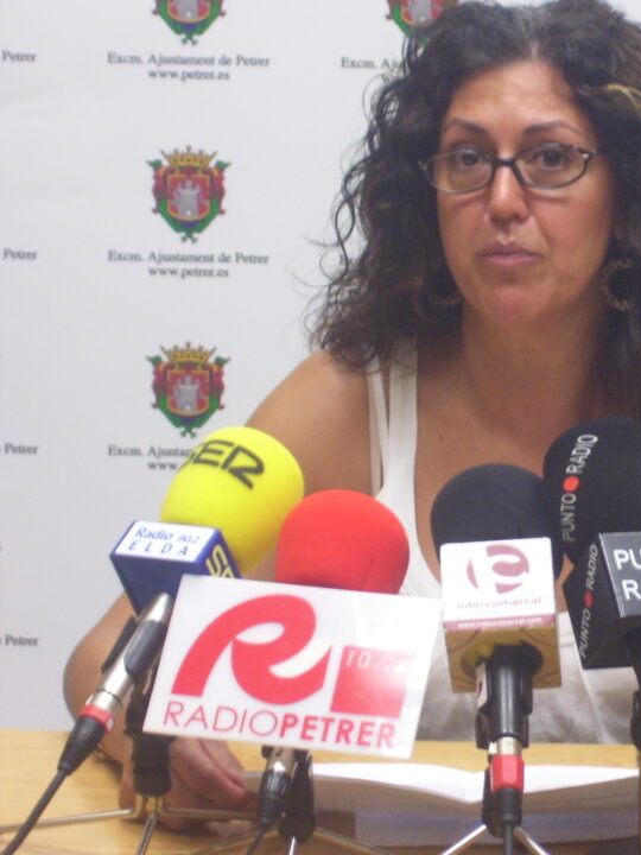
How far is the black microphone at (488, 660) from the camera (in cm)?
228.0
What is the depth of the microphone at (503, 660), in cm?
228.0
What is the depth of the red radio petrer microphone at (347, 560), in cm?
227.0
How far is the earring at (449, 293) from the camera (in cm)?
286.0
